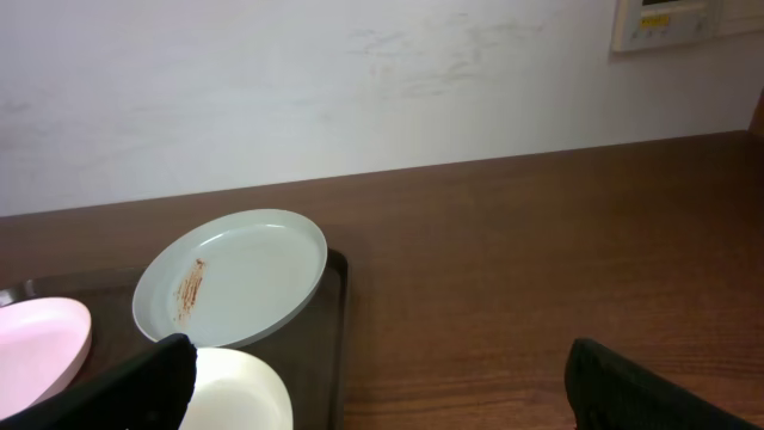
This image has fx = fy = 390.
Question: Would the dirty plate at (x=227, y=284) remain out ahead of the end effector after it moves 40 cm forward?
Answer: no

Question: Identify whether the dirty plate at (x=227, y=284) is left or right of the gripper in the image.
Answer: left

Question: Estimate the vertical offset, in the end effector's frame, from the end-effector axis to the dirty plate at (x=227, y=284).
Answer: down 16.4 cm

